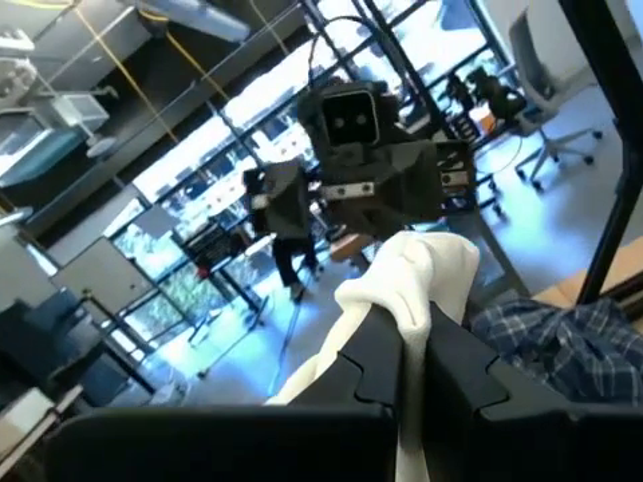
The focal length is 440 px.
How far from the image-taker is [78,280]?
4.78m

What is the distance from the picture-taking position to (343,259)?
2071mm

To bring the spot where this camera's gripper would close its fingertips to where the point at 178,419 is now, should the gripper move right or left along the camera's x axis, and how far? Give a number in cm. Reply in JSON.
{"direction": "left", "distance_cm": 3.3}

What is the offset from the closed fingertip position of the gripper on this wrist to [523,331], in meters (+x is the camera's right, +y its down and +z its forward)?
(0.262, 0.107, 0.473)

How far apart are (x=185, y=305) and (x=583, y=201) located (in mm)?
4234

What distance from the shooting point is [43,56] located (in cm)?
440.9

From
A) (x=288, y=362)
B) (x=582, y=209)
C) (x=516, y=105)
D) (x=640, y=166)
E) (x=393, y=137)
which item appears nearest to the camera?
(x=393, y=137)

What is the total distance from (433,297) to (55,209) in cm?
598.4

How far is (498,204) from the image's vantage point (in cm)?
327.1

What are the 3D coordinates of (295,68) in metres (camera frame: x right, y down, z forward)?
(-0.267, -1.863, 4.761)

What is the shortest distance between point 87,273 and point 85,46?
2318 millimetres

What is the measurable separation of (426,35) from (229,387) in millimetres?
3541

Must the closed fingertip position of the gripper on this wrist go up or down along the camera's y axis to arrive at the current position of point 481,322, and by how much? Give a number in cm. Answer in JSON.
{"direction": "down", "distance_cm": 10.0}

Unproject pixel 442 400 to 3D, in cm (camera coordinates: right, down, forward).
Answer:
(2.0, 2.7, 7.1)

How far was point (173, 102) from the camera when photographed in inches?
197.18

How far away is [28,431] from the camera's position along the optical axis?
3356 millimetres

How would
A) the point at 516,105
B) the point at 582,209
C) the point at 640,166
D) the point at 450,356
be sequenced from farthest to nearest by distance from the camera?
the point at 582,209 > the point at 516,105 > the point at 640,166 > the point at 450,356

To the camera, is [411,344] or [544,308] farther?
[544,308]

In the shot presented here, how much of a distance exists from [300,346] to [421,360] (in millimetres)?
3640

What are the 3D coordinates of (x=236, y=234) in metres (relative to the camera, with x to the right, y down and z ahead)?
(-0.941, -0.066, 5.036)

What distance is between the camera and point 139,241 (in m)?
5.09

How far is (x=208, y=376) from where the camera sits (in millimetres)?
4440

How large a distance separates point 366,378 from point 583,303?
0.69m

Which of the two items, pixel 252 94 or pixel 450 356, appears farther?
pixel 252 94

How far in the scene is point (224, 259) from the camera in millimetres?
5061

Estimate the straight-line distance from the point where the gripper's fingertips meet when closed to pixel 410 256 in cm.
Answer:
1.6

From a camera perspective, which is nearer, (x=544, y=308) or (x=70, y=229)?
(x=544, y=308)
